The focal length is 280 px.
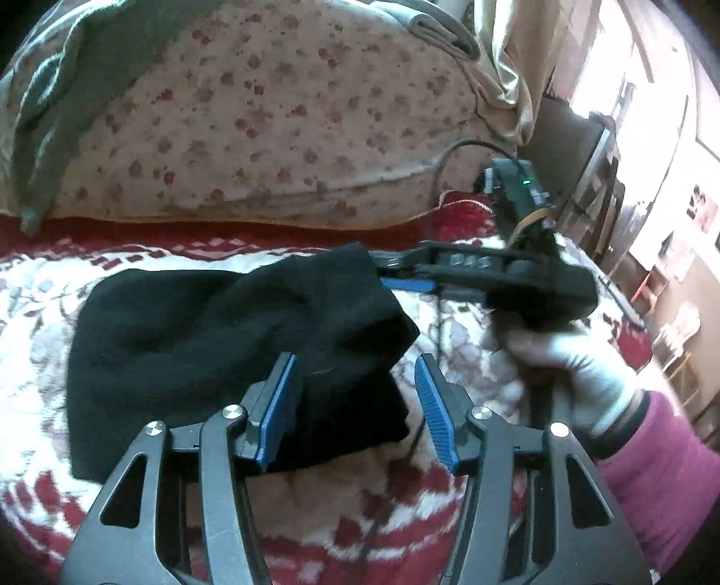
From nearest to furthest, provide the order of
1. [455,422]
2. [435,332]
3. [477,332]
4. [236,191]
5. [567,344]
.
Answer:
[455,422]
[567,344]
[435,332]
[477,332]
[236,191]

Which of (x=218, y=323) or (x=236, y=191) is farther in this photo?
(x=236, y=191)

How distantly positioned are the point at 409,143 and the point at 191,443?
62.7cm

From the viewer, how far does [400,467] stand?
6.67 inches

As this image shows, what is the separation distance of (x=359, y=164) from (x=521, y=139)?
51.8 cm

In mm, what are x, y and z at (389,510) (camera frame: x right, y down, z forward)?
(22, 145, 143)

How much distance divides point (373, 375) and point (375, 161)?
1.521ft

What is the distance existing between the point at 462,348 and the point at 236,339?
0.809ft

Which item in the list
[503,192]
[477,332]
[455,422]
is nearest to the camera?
[455,422]

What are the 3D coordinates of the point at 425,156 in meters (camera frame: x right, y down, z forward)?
(0.152, -0.303, 0.545)

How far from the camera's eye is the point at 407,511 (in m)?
0.144

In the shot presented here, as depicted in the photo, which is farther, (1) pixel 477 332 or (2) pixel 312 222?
(2) pixel 312 222

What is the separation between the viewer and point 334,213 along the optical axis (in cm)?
48.4

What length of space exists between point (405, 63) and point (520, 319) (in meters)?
0.596

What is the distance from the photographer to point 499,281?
0.139 metres

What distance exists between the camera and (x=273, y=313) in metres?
0.158

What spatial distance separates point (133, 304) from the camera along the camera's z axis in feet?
0.427

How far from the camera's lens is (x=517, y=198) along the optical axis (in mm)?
152

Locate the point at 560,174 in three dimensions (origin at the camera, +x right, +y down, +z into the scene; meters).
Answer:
(0.756, -0.444, 0.747)

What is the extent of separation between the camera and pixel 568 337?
0.138 metres

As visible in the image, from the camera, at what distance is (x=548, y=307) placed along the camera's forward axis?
0.461 ft

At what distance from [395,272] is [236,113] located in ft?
1.357

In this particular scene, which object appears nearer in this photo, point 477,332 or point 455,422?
point 455,422
